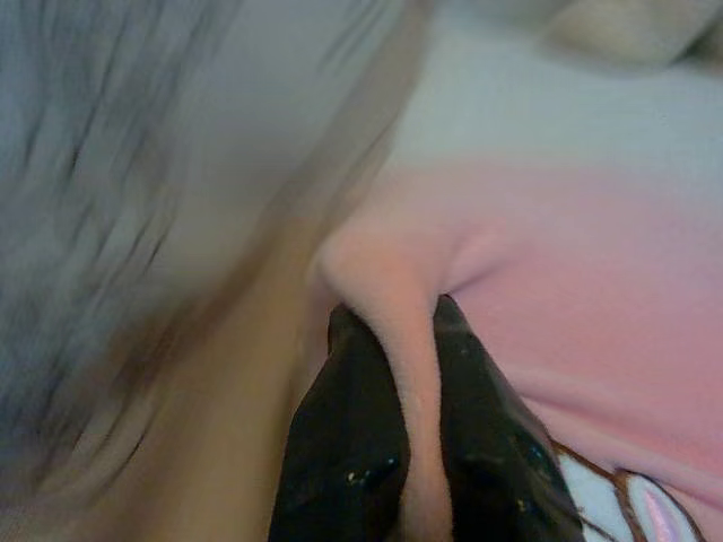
i need the depth for the point at (x=390, y=332)
Write numbers in words. Answer: Seven centimetres.
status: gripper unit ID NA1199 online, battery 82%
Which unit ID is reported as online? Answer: NA1199
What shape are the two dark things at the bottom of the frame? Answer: They're wedge-like, tapering to narrow tips at the top.
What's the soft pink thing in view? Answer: It's a piece of plush fabric with part of a printed or stitched design on it.
Now find how far the pink fabric @ (x=588, y=282) is from the point at (x=565, y=305). Write numbers in words. Answer: One centimetre.
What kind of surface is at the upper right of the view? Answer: A plain, pale surface, out of focus
